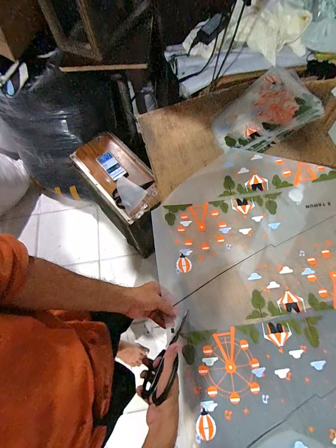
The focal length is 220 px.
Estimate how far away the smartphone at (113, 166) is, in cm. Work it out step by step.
Edge pixels: (101, 155), (120, 177)
Physical size parallel to the image plane ≈ 13.3 cm
Size in the image = √((120 − 101)² + (177 − 155)²) = 29 px
Distance from the camera = focal length × physical size ÷ size in the image = 220 × 13.3 ÷ 29 = 100.9 cm
